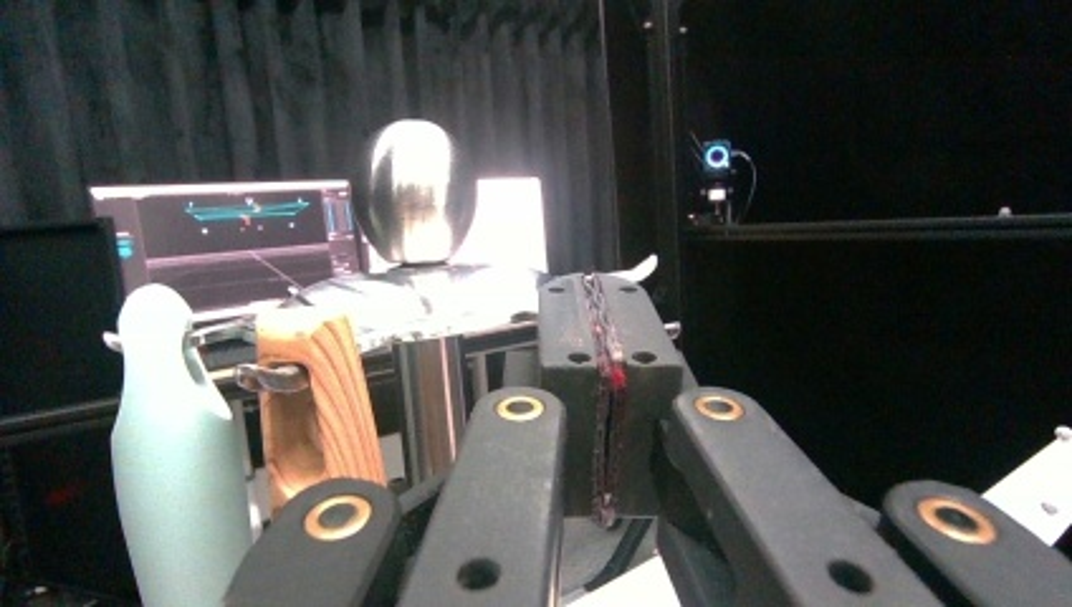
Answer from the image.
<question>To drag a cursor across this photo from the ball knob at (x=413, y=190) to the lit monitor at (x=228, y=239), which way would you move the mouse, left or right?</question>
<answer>left</answer>
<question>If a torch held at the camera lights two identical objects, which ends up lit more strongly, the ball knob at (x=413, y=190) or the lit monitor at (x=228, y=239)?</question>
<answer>the ball knob</answer>
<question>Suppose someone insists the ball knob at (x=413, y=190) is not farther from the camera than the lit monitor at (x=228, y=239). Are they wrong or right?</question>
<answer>right</answer>
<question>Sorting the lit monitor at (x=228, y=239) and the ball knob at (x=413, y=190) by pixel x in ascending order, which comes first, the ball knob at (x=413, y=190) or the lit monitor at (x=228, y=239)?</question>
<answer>the lit monitor</answer>
